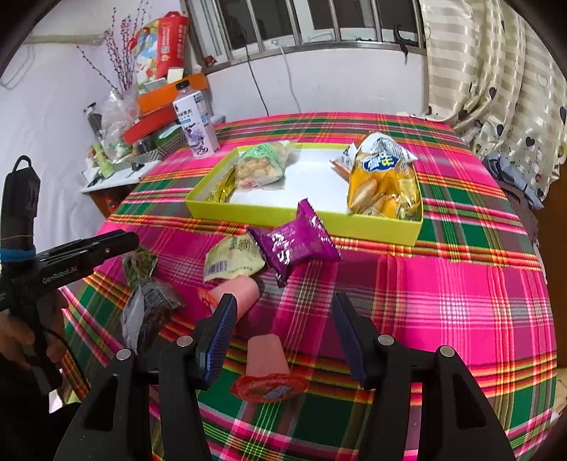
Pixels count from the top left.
Question: So which is further, the spot at pixel <293, 127> or the spot at pixel <134, 346>?
A: the spot at pixel <134, 346>
B: the spot at pixel <293, 127>
Answer: B

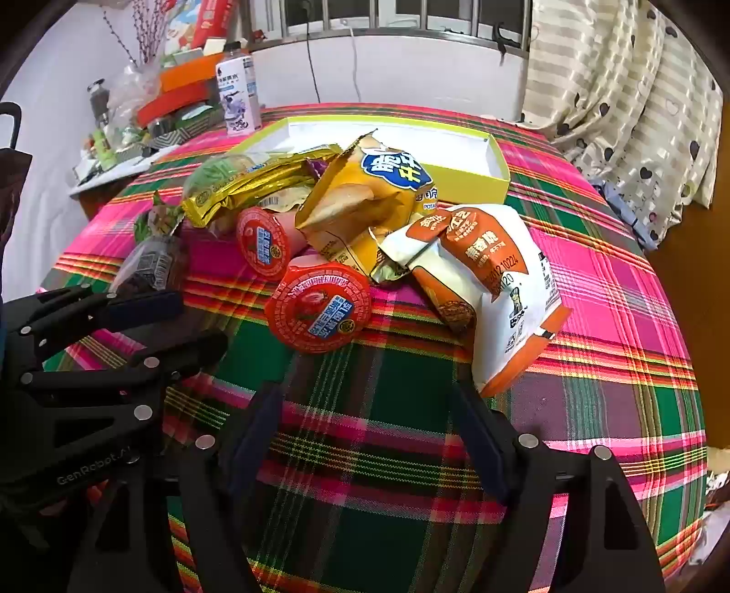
Question: So which is further, the spot at pixel <520, 185> or the spot at pixel <527, 306>?
A: the spot at pixel <527, 306>
B: the spot at pixel <520, 185>
Answer: B

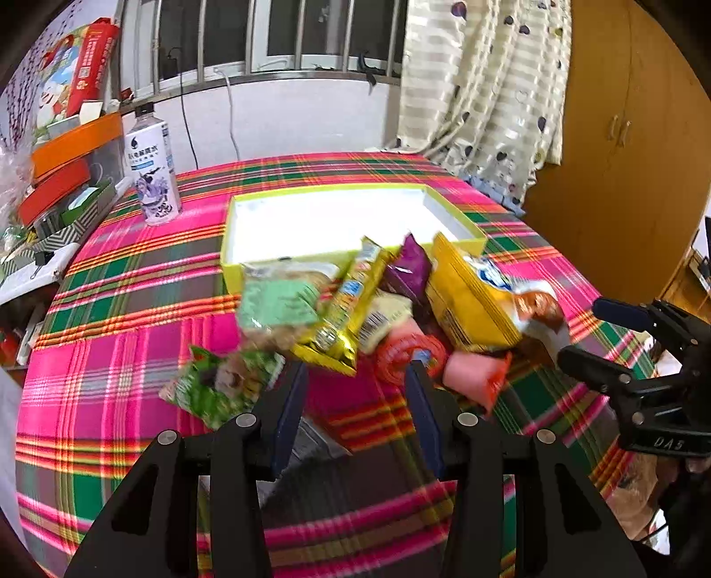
Question: So which is further, the spot at pixel <549, 455> or the spot at pixel <261, 424>?
A: the spot at pixel <549, 455>
B: the spot at pixel <261, 424>
Answer: B

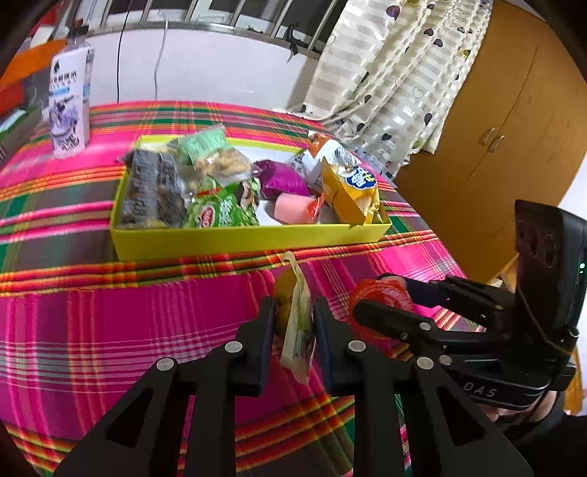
Question: So which is further, the spot at pixel <182, 73> or the spot at pixel <159, 370>?
A: the spot at pixel <159, 370>
B: the spot at pixel <182, 73>
Answer: B

